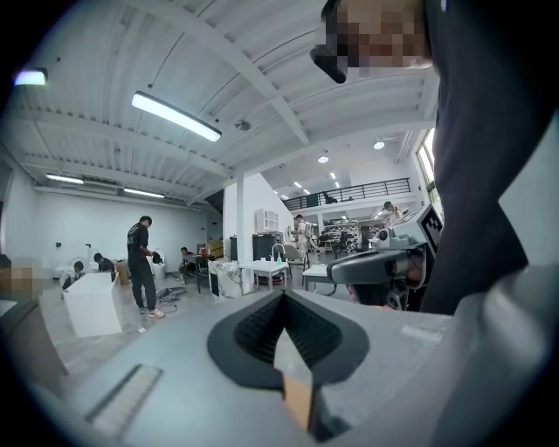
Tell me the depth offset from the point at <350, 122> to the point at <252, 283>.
With the point at <350, 122> set to zero depth, the point at <252, 283> sits at 3.4 ft.

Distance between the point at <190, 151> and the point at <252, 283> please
A string stretched from the point at <190, 151> to the point at <252, 283> would measure 9.5 ft.

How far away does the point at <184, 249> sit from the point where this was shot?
From the viewpoint of this photo, the point at <184, 249> is 11.4 ft away.

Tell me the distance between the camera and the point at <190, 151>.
The point at <190, 151> has a depth from the camera of 6.7 ft.

